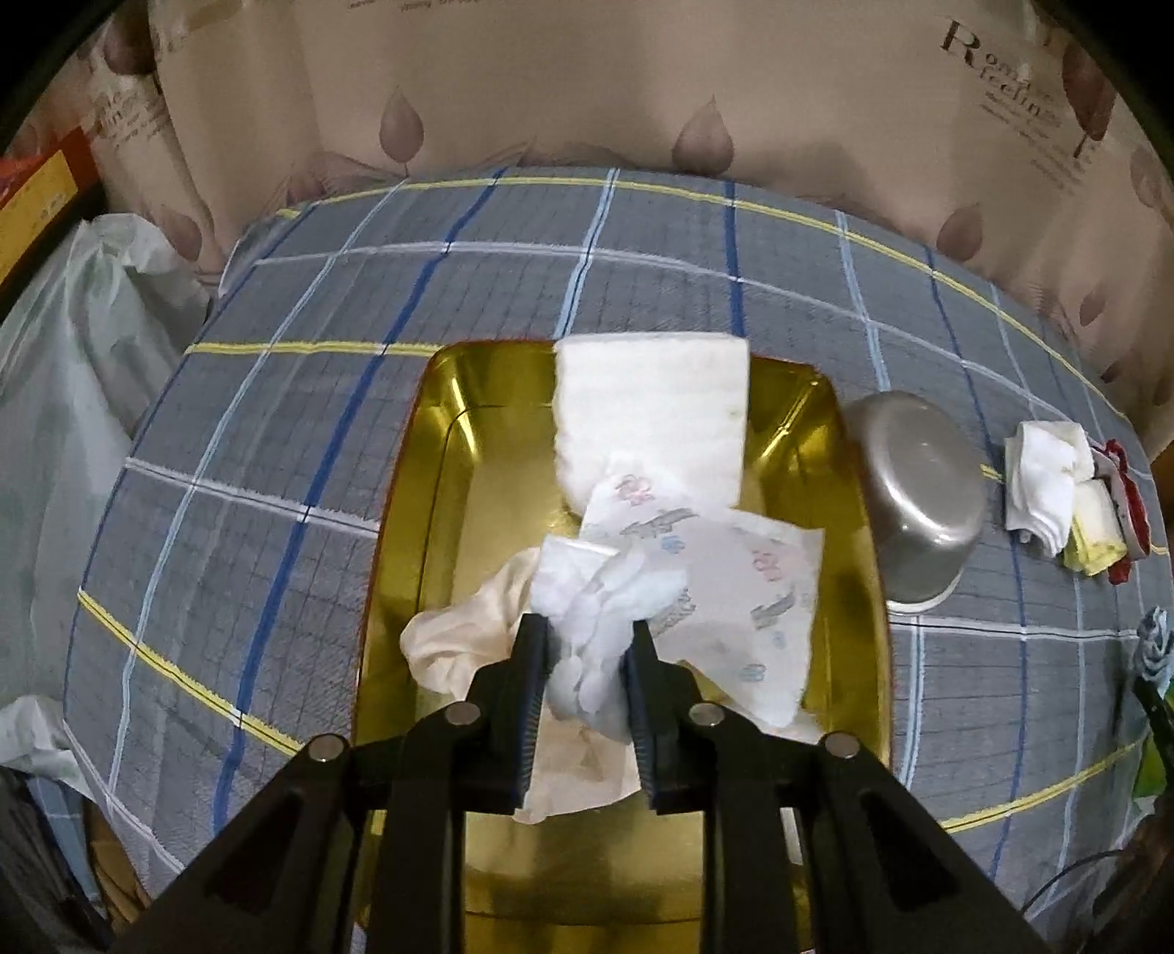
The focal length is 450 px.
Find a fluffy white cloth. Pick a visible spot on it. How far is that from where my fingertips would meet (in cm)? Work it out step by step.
Where the fingertips would meet: pixel (578, 622), depth: about 13.1 cm
Fluffy white cloth: pixel (662, 402), depth: about 15.7 cm
Ahead = object depth - fingertip depth = 15.7 - 13.1 = 2.6 cm
Right of the fingertips: about 3.0 cm
Down from the fingertips: about -7.2 cm
Straight-line distance = sqrt(ahead^2 + right^2 + down^2) = sqrt(2.6^2 + 3.0^2 + (-7.2)^2) = 8.2 cm
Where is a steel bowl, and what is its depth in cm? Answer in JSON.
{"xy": [923, 478], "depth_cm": 16.2}
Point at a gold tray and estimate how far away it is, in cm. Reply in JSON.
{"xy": [613, 875], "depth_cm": 13.3}
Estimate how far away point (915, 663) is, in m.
0.17
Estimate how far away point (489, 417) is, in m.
0.21
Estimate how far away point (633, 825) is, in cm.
14.3
